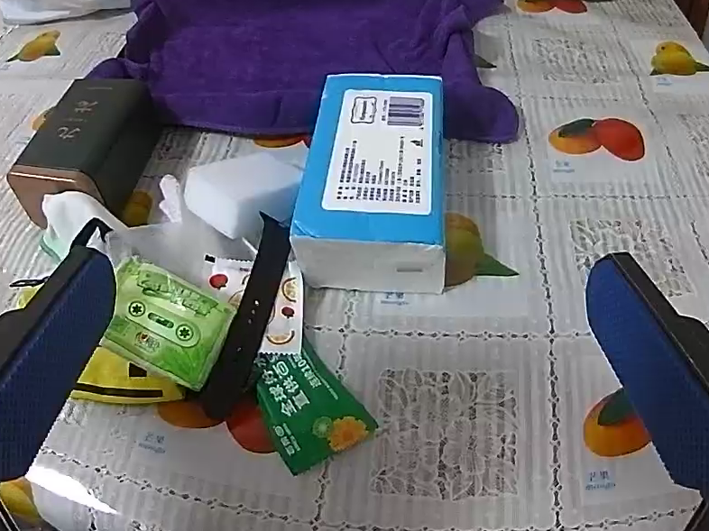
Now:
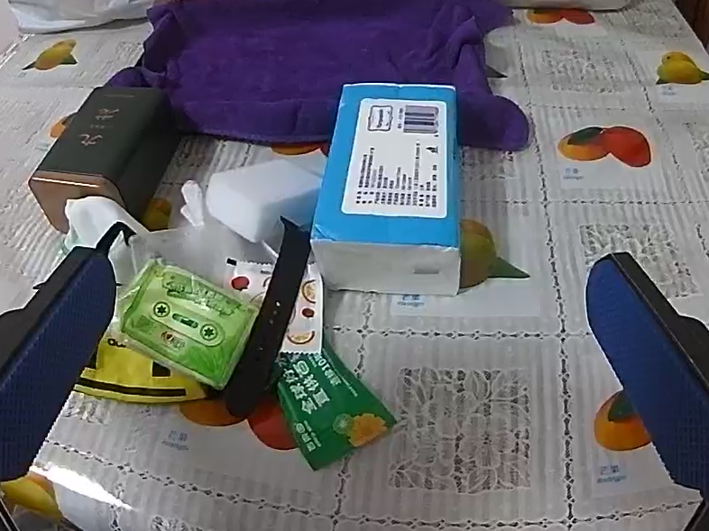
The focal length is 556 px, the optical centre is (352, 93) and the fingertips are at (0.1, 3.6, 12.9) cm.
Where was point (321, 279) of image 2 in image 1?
[302, 277]
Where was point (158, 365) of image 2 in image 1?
[134, 366]
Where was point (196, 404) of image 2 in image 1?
[173, 405]
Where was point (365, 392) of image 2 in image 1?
[346, 394]
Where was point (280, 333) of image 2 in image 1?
[259, 332]
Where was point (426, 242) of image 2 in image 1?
[409, 240]
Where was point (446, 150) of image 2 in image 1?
[431, 143]
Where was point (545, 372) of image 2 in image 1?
[533, 375]
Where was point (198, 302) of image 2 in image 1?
[174, 301]
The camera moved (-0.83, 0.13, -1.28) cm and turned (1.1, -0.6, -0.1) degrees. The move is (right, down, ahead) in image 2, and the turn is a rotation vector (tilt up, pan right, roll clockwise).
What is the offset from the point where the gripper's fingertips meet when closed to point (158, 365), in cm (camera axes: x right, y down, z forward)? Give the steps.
Match in image 1: (134, 366)
Lens distortion: too large to triangulate
Depth by eye ≈ 29.2 cm
Right of the camera ≈ -11.7 cm
Down from the camera ≈ 16.4 cm
From the fingertips = (right, down, depth) - fingertips = (-11.7, 16.4, 29.2) - (0.1, 3.6, 12.9) = (-11.8, 12.8, 16.3) cm
Is that point where the fingertips would close? no
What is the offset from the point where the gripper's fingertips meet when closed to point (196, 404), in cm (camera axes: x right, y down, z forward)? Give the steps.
Match in image 1: (173, 405)
Lens distortion: too large to triangulate
Depth by eye ≈ 28.7 cm
Right of the camera ≈ -9.4 cm
Down from the camera ≈ 18.7 cm
From the fingertips = (right, down, depth) - fingertips = (-9.4, 18.7, 28.7) - (0.1, 3.6, 12.9) = (-9.5, 15.1, 15.8) cm
Is that point where the fingertips would close? no
